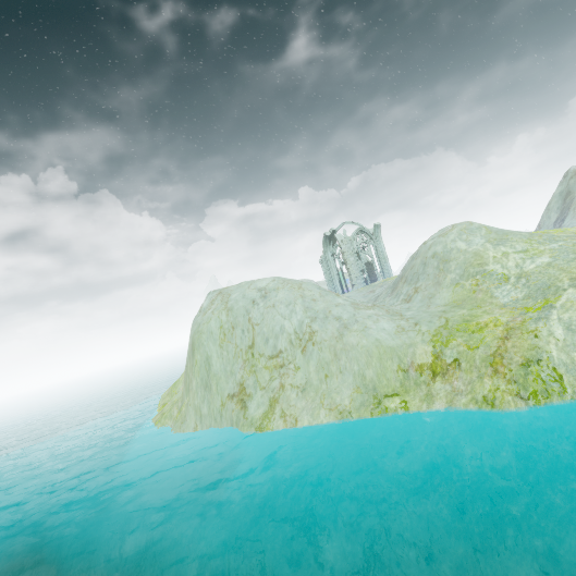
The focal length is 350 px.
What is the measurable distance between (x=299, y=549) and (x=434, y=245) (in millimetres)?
18754

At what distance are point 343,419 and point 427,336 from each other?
5.63m

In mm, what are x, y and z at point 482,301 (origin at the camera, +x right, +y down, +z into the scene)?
(9651, 741, 17673)

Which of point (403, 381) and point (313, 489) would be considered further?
point (403, 381)

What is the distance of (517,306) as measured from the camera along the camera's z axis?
16035mm

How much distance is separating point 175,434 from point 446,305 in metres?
18.4

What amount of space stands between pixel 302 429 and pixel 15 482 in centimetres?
3001

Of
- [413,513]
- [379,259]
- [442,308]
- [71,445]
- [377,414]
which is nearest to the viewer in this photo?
[413,513]

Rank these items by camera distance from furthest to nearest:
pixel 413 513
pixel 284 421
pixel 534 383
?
pixel 284 421 > pixel 534 383 > pixel 413 513

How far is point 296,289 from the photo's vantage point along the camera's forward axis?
73.9 feet

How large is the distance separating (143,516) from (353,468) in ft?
38.3

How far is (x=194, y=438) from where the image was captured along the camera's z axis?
21.2 meters

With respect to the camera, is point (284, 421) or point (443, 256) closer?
point (284, 421)

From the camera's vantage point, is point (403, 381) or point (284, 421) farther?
point (284, 421)

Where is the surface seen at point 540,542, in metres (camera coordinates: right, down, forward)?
(7.21, 7.33, 9.83)

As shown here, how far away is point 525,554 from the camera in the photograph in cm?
986

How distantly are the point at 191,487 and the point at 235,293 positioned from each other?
1243 centimetres

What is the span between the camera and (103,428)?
43490 mm

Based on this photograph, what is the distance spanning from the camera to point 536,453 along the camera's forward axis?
11515mm

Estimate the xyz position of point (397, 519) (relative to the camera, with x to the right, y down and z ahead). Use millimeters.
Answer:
(3780, 8045, 11709)

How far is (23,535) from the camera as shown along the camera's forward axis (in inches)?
820

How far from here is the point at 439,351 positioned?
52.6ft

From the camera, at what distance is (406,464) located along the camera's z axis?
520 inches
